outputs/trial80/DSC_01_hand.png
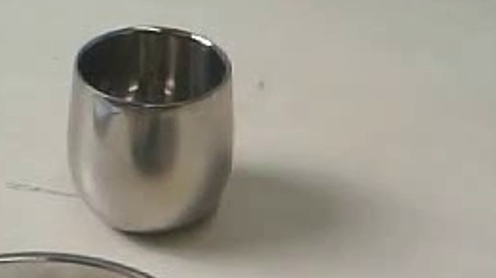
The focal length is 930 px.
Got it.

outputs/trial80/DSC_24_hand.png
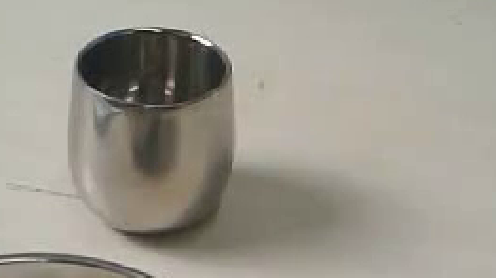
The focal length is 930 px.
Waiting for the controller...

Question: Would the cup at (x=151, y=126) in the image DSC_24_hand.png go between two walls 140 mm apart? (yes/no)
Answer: Yes

